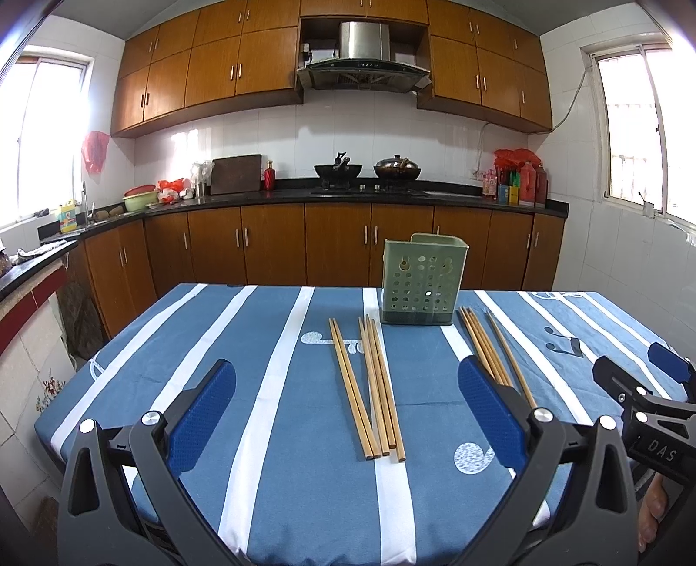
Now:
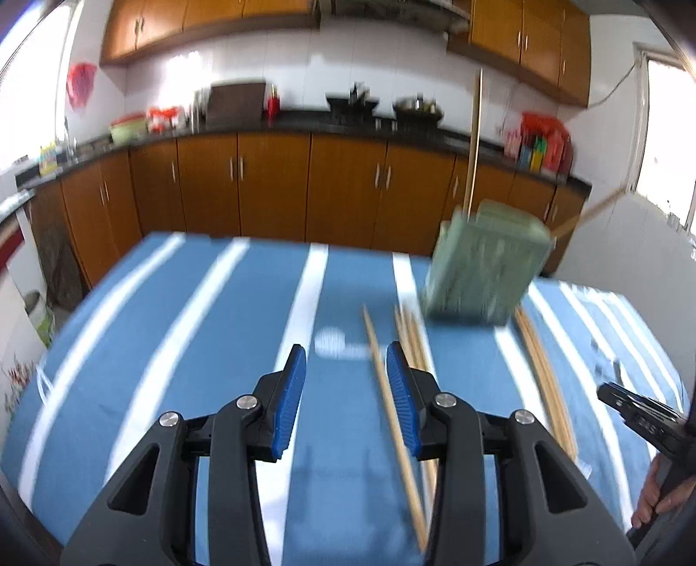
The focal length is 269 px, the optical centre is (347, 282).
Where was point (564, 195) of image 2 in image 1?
[543, 221]
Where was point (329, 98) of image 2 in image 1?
[317, 167]
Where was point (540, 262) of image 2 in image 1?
[461, 267]
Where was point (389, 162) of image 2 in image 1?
[375, 220]
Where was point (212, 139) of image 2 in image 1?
[218, 211]
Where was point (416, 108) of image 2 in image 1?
[394, 167]
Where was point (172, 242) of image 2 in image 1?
[198, 288]
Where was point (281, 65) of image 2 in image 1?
[273, 138]
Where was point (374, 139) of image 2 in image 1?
[360, 201]
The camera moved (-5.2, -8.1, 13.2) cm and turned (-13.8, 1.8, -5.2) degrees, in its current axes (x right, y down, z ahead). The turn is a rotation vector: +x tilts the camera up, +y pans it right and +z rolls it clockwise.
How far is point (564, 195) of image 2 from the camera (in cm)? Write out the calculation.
In image 1: (543, 221)
Lens distortion: too large to triangulate
Estimated depth ≈ 129.8 cm
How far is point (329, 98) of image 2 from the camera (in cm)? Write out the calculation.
In image 1: (317, 167)
Lens distortion: too large to triangulate
Estimated depth ≈ 123.4 cm
